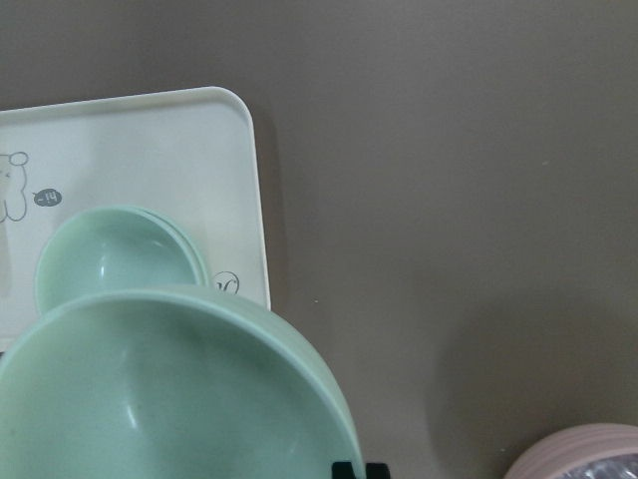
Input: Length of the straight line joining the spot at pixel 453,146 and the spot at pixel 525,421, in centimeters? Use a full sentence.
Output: As the crow flies, the spot at pixel 453,146 to the spot at pixel 525,421 is 24.2 cm.
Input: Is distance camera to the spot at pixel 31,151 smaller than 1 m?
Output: yes
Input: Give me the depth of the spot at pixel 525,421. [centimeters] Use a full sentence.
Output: The spot at pixel 525,421 is at a depth of 39.3 cm.
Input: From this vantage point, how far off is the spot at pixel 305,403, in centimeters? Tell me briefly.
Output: The spot at pixel 305,403 sits 20.0 cm from the camera.
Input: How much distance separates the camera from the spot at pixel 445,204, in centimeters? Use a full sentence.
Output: In camera coordinates, the spot at pixel 445,204 has a depth of 38.2 cm.
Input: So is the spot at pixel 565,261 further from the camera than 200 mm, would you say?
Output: yes
